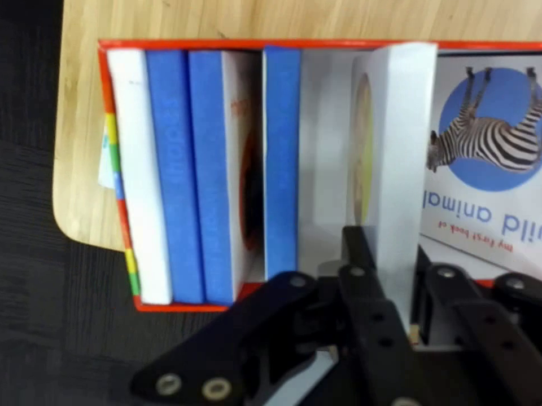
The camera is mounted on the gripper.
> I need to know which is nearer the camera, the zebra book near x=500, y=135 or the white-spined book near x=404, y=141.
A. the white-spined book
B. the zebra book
A.
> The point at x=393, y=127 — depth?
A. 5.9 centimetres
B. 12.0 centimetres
B.
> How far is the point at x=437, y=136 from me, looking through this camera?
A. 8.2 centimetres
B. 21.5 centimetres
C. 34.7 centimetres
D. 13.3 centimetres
B.
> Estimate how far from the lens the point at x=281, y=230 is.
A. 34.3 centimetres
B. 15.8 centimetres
B.
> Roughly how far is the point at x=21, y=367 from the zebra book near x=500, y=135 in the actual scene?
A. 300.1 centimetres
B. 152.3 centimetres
B.
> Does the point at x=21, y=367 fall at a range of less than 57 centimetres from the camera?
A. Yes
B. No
B.
